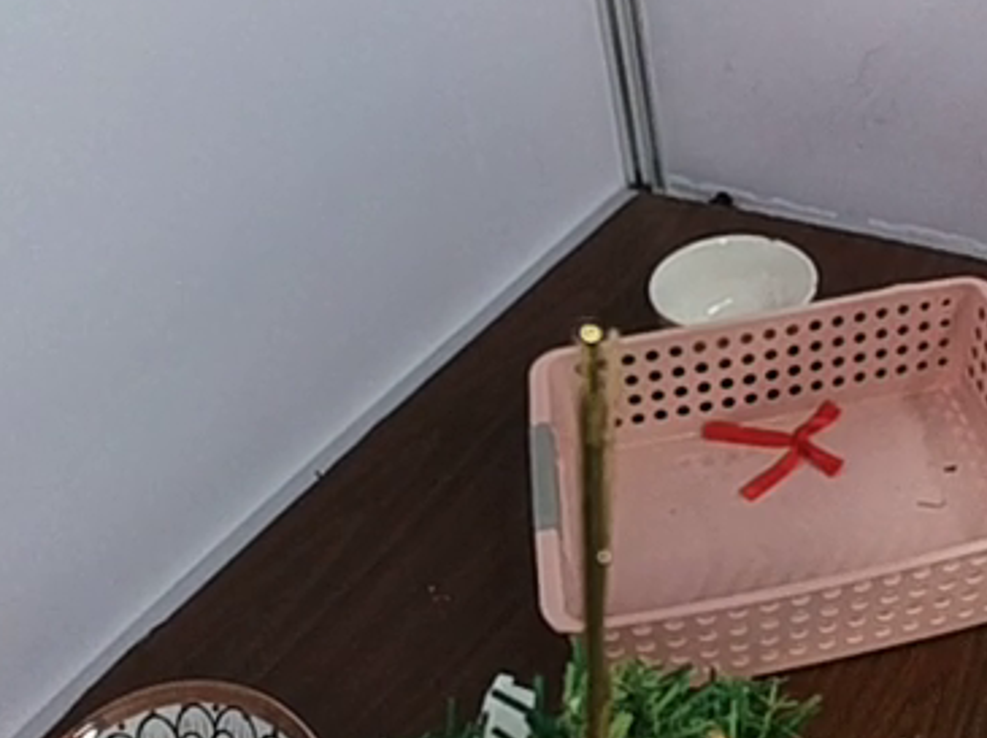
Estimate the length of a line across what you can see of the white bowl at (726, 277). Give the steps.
True size: about 11.7 cm
Opposite edges: (649, 290), (811, 263)
Size in pixels = sqrt((811 - 649)^2 + (290 - 263)^2) = 164 px
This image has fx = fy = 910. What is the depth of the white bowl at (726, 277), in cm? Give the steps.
Depth = focal length * true size / size in pixels = 910 * 11.7 / 164 = 64.9 cm
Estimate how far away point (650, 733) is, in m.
0.198
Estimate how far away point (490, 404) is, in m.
0.660
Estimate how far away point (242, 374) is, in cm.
59.5
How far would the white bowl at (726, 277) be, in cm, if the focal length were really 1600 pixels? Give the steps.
Depth = focal length * true size / size in pixels = 1600 * 11.7 / 164 = 114.1 cm
